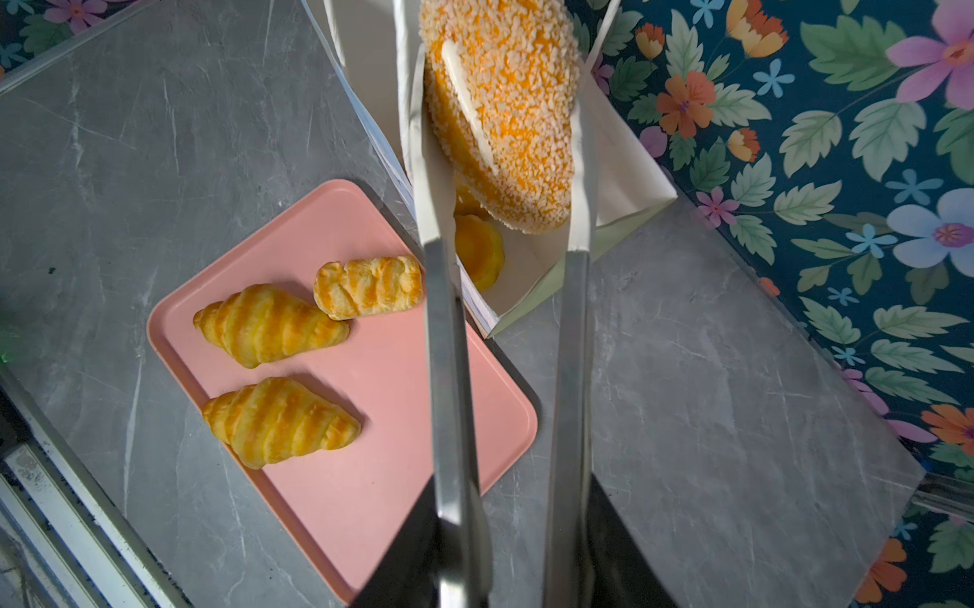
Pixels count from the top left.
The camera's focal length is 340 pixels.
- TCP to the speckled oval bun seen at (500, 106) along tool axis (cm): 5.0
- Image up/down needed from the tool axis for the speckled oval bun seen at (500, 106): up
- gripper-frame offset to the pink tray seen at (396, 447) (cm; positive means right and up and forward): [-12.5, -23.2, 21.0]
